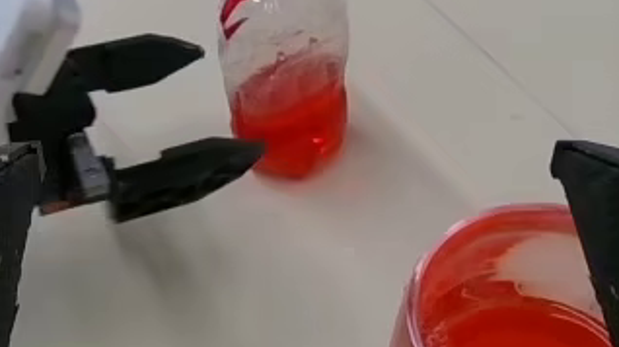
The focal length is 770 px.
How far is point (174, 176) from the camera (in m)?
0.32
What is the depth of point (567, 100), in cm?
43.5
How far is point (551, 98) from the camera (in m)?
0.44
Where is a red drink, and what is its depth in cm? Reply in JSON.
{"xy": [289, 110], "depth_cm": 38.4}
